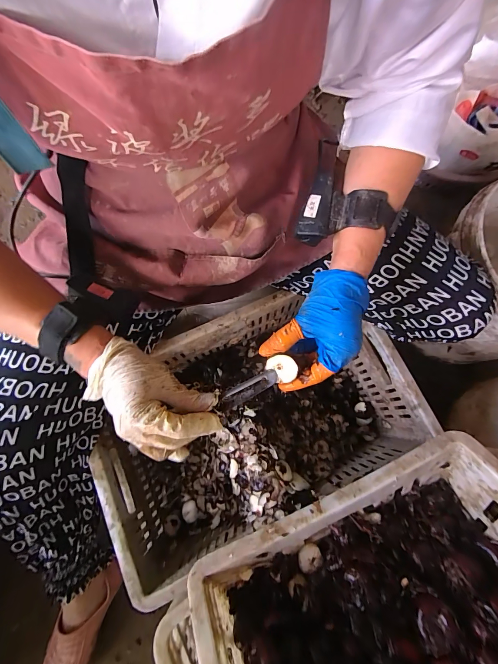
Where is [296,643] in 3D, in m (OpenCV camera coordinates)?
(0.049, 0.317, 0.319)

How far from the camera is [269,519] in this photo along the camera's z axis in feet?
1.40

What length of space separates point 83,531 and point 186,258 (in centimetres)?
46.2

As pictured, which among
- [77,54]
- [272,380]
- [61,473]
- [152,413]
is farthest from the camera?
[61,473]

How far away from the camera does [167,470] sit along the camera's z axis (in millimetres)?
590

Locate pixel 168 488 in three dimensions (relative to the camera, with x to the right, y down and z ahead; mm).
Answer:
(-150, 291, 581)

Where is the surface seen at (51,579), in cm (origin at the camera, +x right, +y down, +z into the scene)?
(-31.9, 40.1, 50.6)

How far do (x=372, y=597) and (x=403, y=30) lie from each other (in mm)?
498

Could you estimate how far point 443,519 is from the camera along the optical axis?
0.39 m

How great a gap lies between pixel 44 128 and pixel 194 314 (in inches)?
12.85

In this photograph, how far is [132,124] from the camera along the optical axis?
0.625ft

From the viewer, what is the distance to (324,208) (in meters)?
0.32

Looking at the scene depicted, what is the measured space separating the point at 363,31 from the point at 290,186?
162mm

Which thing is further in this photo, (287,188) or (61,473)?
(61,473)

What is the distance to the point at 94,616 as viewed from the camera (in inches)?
22.09

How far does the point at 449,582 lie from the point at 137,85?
530 mm

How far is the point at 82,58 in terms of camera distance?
14.7 centimetres

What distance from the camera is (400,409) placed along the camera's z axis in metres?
0.51

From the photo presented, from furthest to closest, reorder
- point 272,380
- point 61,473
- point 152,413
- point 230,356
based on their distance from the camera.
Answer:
point 230,356
point 61,473
point 272,380
point 152,413

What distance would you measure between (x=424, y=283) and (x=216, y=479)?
43.4 cm

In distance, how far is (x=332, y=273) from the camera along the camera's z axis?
0.989 feet

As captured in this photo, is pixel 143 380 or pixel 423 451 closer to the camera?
pixel 143 380
